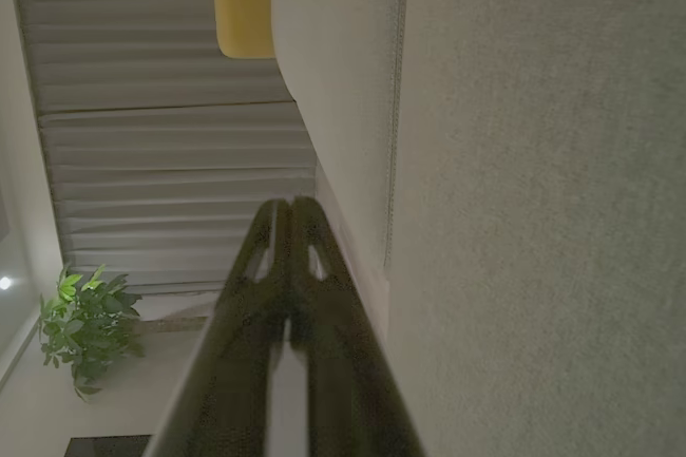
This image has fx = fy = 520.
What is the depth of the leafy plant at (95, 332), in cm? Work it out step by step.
Real span ≈ 61.7 cm
Edges: (57, 285), (118, 359)
Span in pixels = √((118 - 57)² + (359 - 285)²) = 96 px
Distance = focal length · real span / span in pixels = 520 · 61.7 / 96 = 334.2 cm
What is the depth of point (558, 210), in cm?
19.0
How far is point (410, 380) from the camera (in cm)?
37.1
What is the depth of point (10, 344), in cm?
355.6
